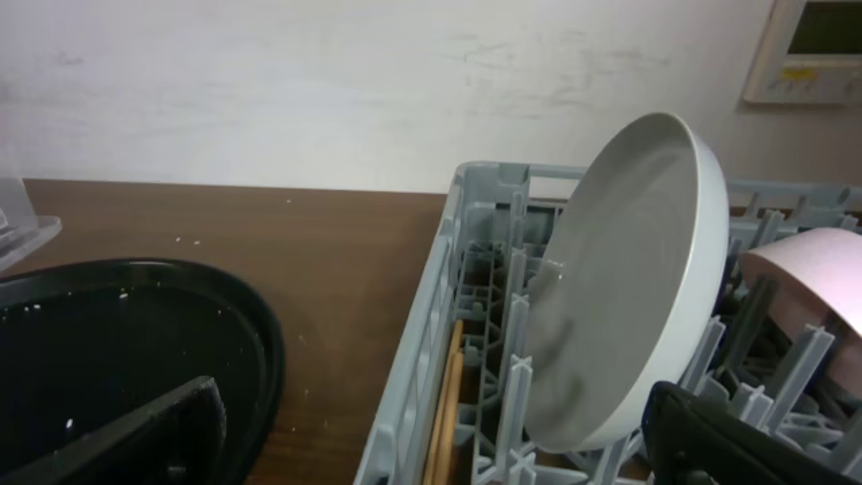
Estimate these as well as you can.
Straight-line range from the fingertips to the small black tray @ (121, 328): 15.0 inches.
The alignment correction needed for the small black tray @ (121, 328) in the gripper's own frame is 10.3 inches left and 5.9 inches down.
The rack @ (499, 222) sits 15.3 inches from the gripper's fingertips.
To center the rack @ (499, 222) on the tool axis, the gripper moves 2.9 inches right and 4.2 inches down.
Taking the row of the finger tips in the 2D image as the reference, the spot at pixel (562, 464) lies below it.
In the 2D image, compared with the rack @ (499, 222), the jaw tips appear lower.
